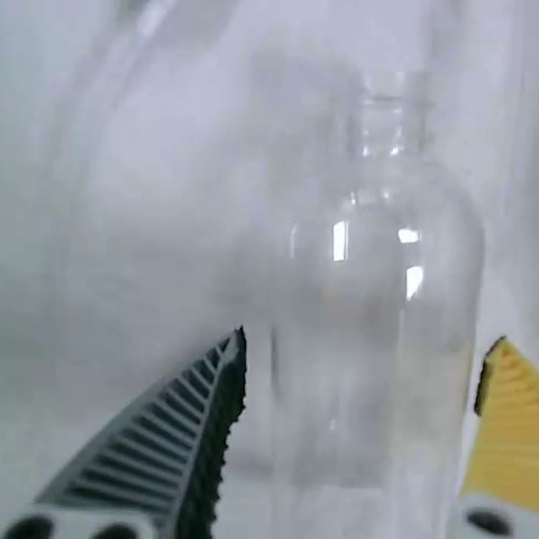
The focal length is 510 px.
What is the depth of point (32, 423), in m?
0.151
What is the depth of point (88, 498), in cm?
8.3
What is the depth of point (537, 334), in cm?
13.9
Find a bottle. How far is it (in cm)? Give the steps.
Position in the image: (376, 289)
Edge pixels: (275, 299), (475, 318)
Span in the image = sqrt((475 - 275)**2 + (318 - 299)**2) = 201 px
True span ~ 5.3 cm
Distance = focal length * true span / span in the image = 510 * 5.3 / 201 = 13.4 cm
